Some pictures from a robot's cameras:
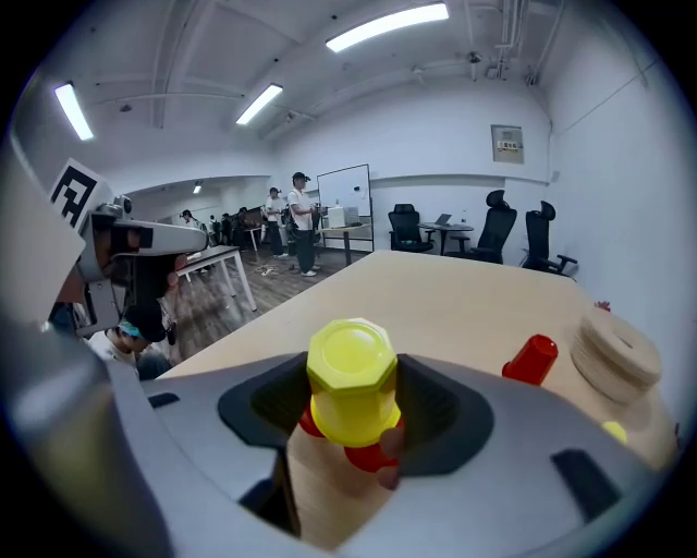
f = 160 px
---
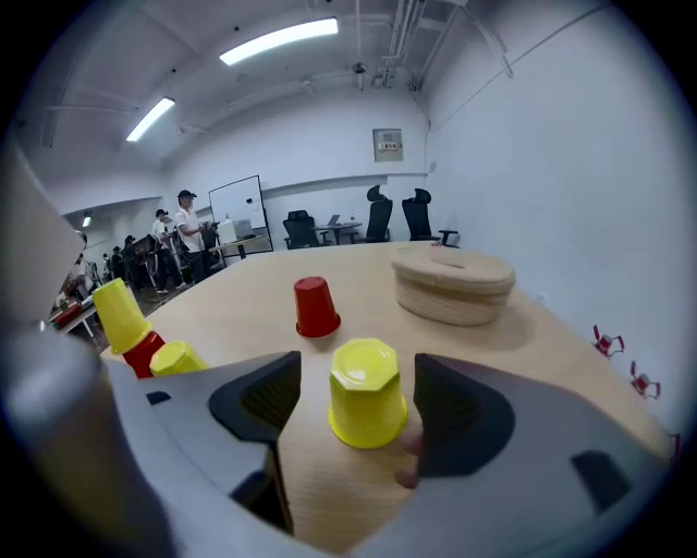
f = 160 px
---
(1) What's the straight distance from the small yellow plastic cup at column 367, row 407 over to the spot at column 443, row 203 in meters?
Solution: 2.60 metres
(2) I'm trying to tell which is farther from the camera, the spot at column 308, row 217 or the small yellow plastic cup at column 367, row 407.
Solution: the spot at column 308, row 217
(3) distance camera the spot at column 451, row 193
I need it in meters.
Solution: 1.83 metres
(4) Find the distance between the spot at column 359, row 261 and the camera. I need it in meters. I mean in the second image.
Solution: 0.56 metres
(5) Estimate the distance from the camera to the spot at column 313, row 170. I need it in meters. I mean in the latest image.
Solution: 2.35 metres
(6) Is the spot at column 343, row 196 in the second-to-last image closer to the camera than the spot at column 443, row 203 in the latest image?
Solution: nope
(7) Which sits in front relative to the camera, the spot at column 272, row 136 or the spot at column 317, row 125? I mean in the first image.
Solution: the spot at column 317, row 125
